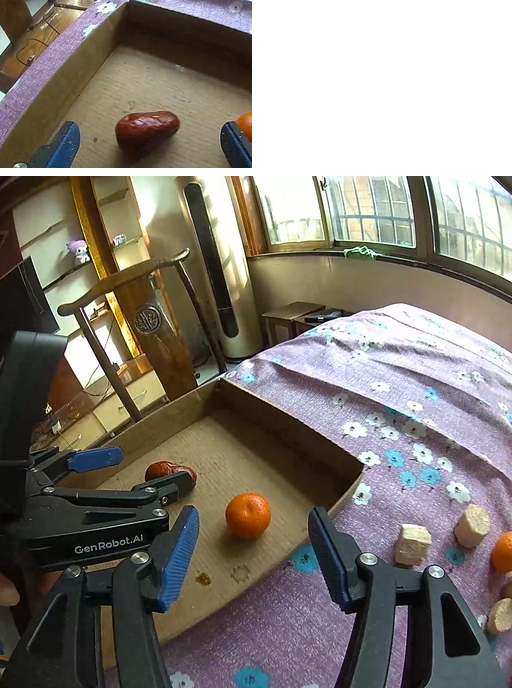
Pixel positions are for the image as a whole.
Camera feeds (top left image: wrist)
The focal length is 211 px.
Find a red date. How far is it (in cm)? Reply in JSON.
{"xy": [147, 133], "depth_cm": 13.8}
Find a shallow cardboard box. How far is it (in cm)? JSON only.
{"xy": [96, 55], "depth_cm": 19.8}
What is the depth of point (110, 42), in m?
0.211
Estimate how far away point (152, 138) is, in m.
0.141
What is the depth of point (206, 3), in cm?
26.8
